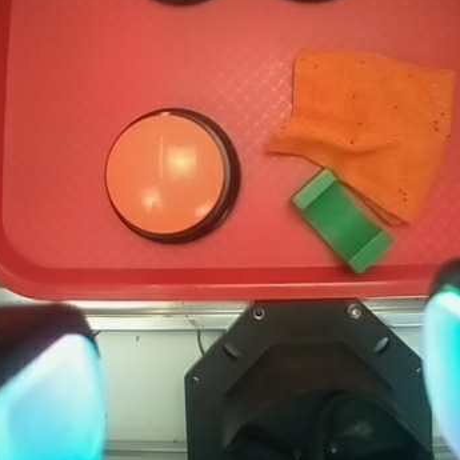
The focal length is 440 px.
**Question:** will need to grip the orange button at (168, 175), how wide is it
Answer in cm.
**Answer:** 7.8 centimetres

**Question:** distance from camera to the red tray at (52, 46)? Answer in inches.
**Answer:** 11.5 inches

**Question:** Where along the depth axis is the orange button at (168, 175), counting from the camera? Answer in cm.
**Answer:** 25.2 centimetres

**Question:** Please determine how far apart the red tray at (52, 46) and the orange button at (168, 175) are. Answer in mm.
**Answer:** 131 millimetres

